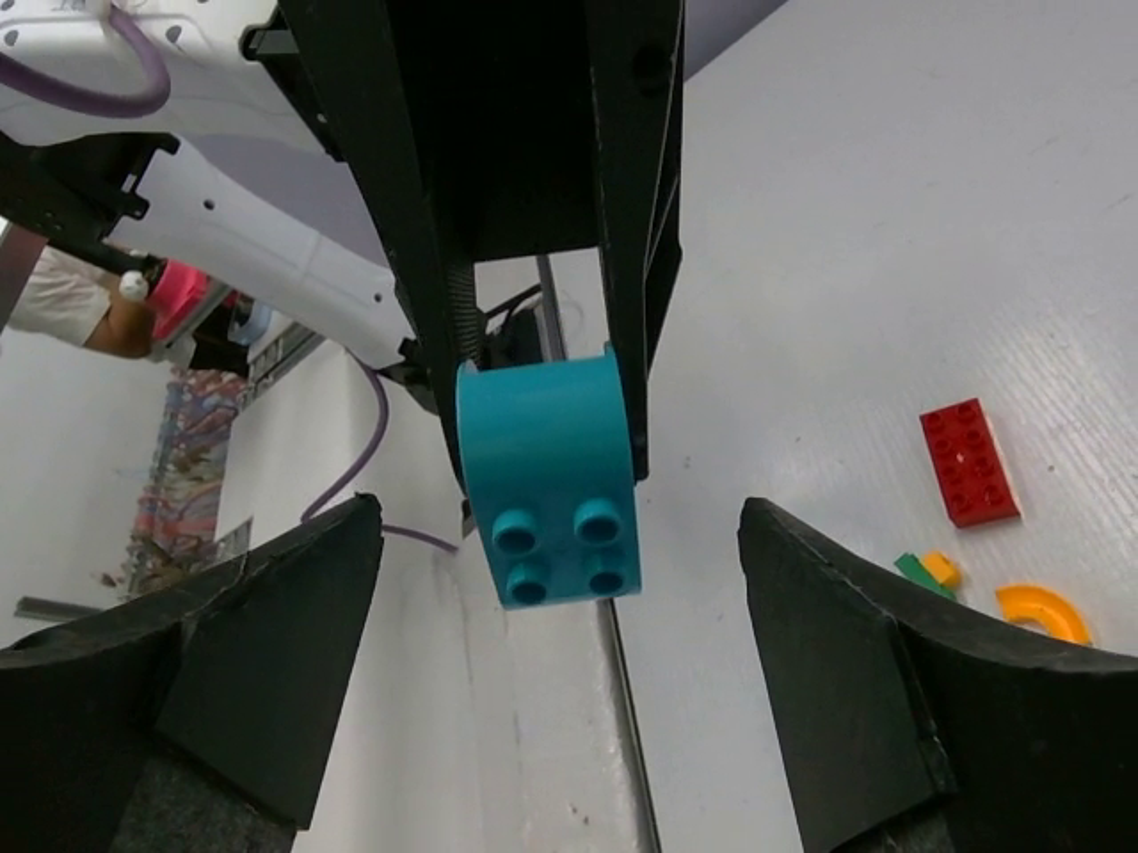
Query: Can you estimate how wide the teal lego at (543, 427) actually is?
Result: 3.1 cm.
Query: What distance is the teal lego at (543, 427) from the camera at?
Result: 13.1 cm.
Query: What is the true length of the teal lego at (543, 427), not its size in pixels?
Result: 5.2 cm.
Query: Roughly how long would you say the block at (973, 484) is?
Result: 6.5 cm.
